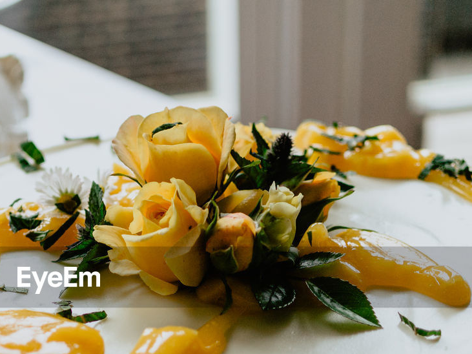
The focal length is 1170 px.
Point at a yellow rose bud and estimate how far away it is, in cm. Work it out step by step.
Position in the image: (177, 147)
Edges: (112, 144), (230, 150)
Span in pixels = √((230 - 112)² + (150 - 144)²) = 118 px
True span ≈ 4.2 cm
Distance = focal length · true span / span in pixels = 1170 · 4.2 / 118 = 41.6 cm
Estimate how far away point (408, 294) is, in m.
0.434
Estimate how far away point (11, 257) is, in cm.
46.5
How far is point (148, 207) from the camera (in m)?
0.413
